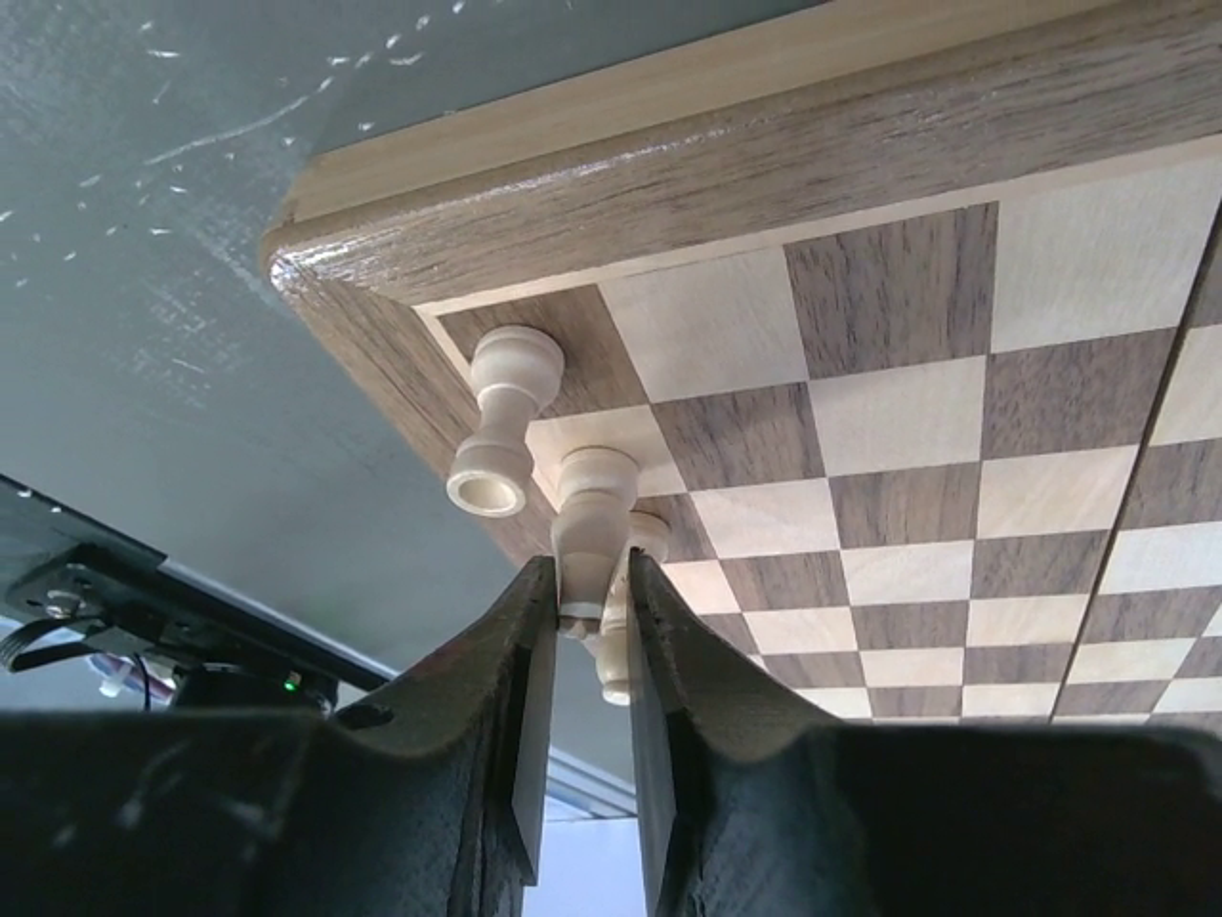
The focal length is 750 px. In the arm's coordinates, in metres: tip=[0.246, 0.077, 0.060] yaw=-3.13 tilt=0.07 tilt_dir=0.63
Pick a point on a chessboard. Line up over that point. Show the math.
Chessboard: at (919, 425)
Where the gripper would land: (592, 566)
Error right in the picture ≈ 0.060 m
Error up in the picture ≈ 0.024 m
Picture right, in the arm's axes = (cos(yaw), sin(yaw)) = (cos(-3.13), sin(-3.13)) = (-1.000, -0.012)
Picture up, in the arm's axes = (-sin(yaw), cos(yaw)) = (0.012, -1.000)
Move = error right × picture right + error up × picture up = 0.060 × (-1.000, -0.012) + 0.024 × (0.012, -1.000) = (-0.060, -0.025) m
Goal = tip + move = (0.246, 0.077) + (-0.060, -0.025) = (0.186, 0.052) m
Length of the move = √((-0.060)² + (-0.025)²) = 0.065 m
Lined up before the move (within 0.02 m)? 0.065 ≥ 0.02, so no
